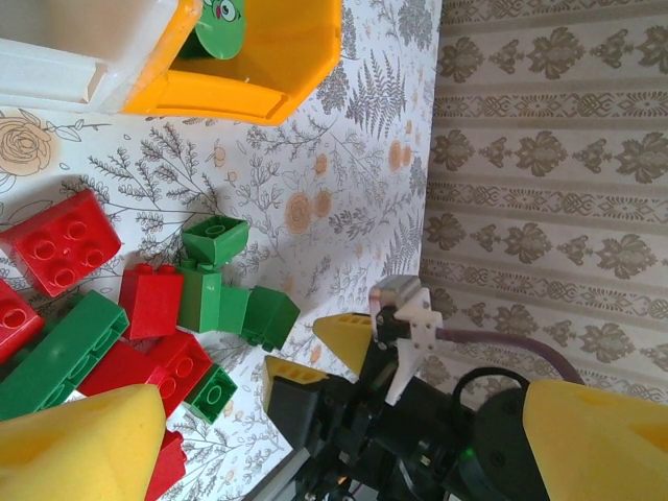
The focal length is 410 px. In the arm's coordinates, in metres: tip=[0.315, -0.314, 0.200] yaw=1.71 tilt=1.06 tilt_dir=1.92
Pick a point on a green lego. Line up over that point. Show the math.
Green lego: pixel (214, 240)
Going straight down, the gripper lands at: (15, 285)
Offset right in the image ≈ 0.102 m
Offset up in the image ≈ -0.002 m
Image right, in the arm's axes = (cos(yaw), sin(yaw)) = (cos(1.71), sin(1.71)) = (-0.139, 0.990)
Image up, in the arm's axes = (-sin(yaw), cos(yaw)) = (-0.990, -0.139)
Move = offset right × image right + offset up × image up = 0.102 × (-0.139, 0.990) + (-0.002) × (-0.990, -0.139) = (-0.012, 0.101) m
Target = tip + move = (0.315, -0.314) + (-0.012, 0.101) = (0.303, -0.213) m
Length of the move = √((-0.012)² + 0.101²) = 0.102 m
Lined up before moving (within 0.02 m)? 0.102 ≥ 0.02, so no
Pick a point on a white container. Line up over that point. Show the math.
White container: pixel (102, 60)
Going straight down, the gripper lands at: (15, 285)
Offset right in the image ≈ 0.038 m
Offset up in the image ≈ 0.092 m
Image right, in the arm's axes = (cos(yaw), sin(yaw)) = (cos(1.71), sin(1.71)) = (-0.139, 0.990)
Image up, in the arm's axes = (-sin(yaw), cos(yaw)) = (-0.990, -0.139)
Move = offset right × image right + offset up × image up = 0.038 × (-0.139, 0.990) + 0.092 × (-0.990, -0.139) = (-0.096, 0.025) m
Target = tip + move = (0.315, -0.314) + (-0.096, 0.025) = (0.219, -0.289) m
Length of the move = √((-0.096)² + 0.025²) = 0.099 m
Lined up before moving (within 0.02 m)? 0.099 ≥ 0.02, so no
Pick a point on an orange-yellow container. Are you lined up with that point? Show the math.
Orange-yellow container: pixel (290, 51)
Going straight down, the gripper lands at: (15, 285)
Offset right in the image ≈ 0.160 m
Offset up in the image ≈ 0.112 m
Image right, in the arm's axes = (cos(yaw), sin(yaw)) = (cos(1.71), sin(1.71)) = (-0.139, 0.990)
Image up, in the arm's axes = (-sin(yaw), cos(yaw)) = (-0.990, -0.139)
Move = offset right × image right + offset up × image up = 0.160 × (-0.139, 0.990) + 0.112 × (-0.990, -0.139) = (-0.133, 0.143) m
Target = tip + move = (0.315, -0.314) + (-0.133, 0.143) = (0.182, -0.171) m
Length of the move = √((-0.133)² + 0.143²) = 0.195 m
Lined up (within 0.02 m)? 0.195 ≥ 0.02, so no
